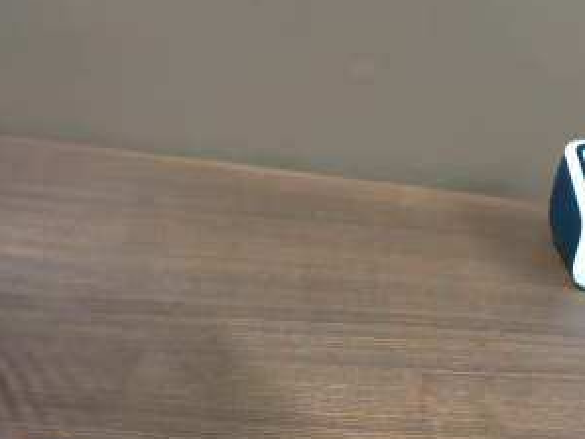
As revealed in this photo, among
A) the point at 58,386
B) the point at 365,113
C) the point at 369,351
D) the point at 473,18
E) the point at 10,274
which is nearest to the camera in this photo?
the point at 58,386

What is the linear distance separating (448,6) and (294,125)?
18.0 cm

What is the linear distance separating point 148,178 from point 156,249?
12.0 centimetres

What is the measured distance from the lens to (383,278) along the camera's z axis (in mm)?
473

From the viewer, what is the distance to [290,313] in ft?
1.39

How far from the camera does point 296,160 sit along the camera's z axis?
0.64 meters

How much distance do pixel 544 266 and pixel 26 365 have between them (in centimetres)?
38.1

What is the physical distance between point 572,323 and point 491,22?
0.29 m

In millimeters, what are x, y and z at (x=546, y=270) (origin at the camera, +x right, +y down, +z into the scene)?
(210, 42, 503)

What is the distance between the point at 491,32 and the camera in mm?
574

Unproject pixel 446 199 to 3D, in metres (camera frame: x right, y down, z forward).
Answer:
(0.149, -0.019, 0.606)

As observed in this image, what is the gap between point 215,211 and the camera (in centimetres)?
54.2

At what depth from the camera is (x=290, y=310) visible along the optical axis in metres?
0.43

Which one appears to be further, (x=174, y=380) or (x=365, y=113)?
(x=365, y=113)

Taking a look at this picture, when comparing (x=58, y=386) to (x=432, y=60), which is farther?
(x=432, y=60)

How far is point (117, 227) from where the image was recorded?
0.51m

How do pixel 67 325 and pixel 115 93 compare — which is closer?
pixel 67 325

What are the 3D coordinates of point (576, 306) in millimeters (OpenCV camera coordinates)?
(217, 66, 460)

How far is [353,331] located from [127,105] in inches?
13.31

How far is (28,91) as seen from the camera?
0.63 meters

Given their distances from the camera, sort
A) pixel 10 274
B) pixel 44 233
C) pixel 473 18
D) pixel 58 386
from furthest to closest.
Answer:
1. pixel 473 18
2. pixel 44 233
3. pixel 10 274
4. pixel 58 386

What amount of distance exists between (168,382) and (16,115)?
14.99 inches

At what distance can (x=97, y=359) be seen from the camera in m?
0.37
